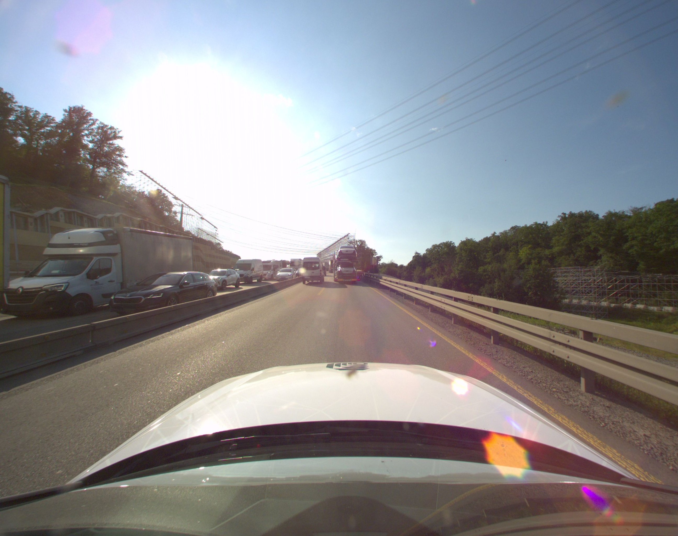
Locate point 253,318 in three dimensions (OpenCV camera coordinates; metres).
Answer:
(-2.77, 1.59, 7.80)

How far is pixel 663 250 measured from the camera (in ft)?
226

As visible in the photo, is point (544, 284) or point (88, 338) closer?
point (88, 338)

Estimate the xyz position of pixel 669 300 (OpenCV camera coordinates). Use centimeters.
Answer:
(8750, 889, 6821)

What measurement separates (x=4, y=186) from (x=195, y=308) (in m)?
5.51

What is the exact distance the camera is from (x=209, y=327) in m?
6.68

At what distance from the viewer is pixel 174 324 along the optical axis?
6.99m

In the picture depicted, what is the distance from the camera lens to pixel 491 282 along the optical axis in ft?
256

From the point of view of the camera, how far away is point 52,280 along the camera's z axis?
827 cm

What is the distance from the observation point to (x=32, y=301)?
8.00 m

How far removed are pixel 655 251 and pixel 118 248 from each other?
119m

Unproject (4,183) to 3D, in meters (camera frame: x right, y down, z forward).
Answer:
(-8.83, -2.12, 6.60)

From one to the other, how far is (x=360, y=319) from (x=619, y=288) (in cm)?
11099

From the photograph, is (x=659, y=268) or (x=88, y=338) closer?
(x=88, y=338)

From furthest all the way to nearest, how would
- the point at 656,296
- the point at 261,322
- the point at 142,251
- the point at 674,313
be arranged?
the point at 656,296, the point at 674,313, the point at 142,251, the point at 261,322

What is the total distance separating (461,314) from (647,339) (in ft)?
198

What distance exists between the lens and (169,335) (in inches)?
235

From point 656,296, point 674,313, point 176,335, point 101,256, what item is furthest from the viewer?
point 656,296

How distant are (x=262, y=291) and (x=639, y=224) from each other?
11325cm

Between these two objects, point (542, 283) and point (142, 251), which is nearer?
point (142, 251)

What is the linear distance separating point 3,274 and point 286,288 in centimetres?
1403

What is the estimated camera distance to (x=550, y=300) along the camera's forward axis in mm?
64332

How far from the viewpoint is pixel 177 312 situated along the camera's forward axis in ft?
24.6
